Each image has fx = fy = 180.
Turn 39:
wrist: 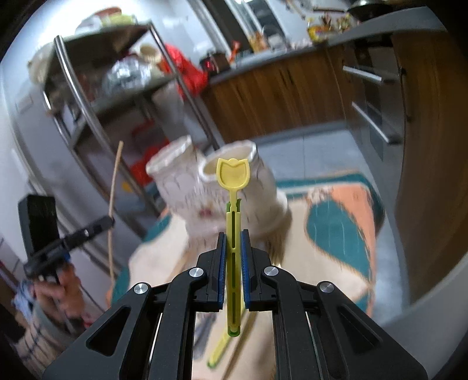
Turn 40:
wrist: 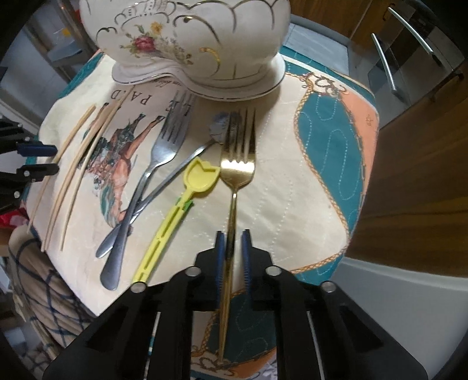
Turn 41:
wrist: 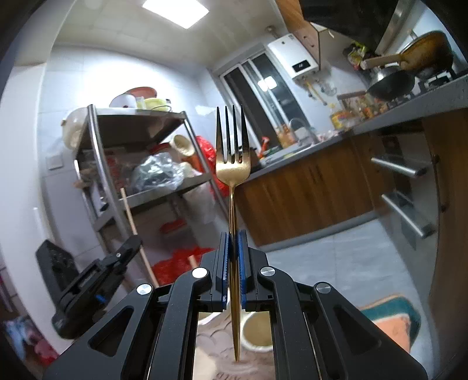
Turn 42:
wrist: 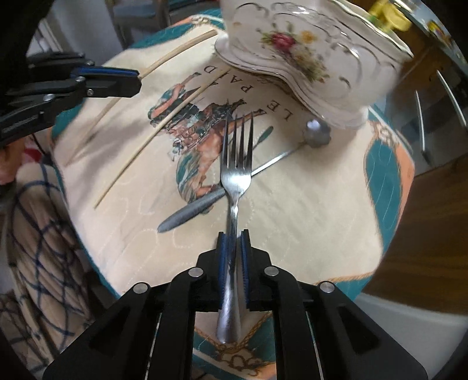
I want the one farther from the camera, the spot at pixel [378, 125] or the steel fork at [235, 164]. The spot at pixel [378, 125]
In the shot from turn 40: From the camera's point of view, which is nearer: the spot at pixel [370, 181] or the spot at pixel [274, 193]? The spot at pixel [274, 193]
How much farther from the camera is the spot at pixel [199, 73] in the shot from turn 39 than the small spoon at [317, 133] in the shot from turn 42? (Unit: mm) 1075 mm
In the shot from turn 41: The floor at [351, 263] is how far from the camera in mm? Approx. 939 mm
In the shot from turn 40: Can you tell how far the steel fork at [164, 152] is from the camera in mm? Approx. 136 mm
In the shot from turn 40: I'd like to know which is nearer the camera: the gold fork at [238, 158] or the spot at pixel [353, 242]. The gold fork at [238, 158]
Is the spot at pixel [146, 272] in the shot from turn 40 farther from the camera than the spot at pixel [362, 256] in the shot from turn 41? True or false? False
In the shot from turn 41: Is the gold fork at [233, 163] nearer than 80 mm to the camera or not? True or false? False
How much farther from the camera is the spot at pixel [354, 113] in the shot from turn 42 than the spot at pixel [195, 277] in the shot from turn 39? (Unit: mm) 55 mm
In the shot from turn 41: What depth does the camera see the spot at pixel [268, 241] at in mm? Approx. 1696 mm
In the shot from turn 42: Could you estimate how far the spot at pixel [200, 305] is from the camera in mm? Approx. 66 mm
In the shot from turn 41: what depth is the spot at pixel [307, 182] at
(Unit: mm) Approx. 1394 mm
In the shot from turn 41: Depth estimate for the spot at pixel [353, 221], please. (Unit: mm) Approx. 1283 mm
